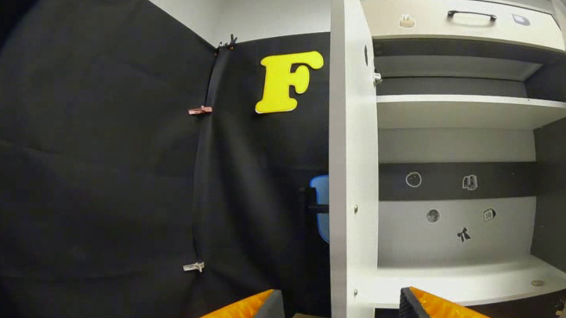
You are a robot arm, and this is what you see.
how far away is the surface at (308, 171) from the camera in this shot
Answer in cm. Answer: approx. 94.5 cm
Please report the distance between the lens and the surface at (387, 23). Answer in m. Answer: approx. 0.451 m
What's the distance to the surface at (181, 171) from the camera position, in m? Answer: approx. 0.937 m
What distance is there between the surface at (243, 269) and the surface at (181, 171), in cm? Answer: approx. 51.6 cm
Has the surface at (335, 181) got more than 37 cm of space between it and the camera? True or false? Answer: false
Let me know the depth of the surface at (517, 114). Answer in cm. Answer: approx. 38.9 cm
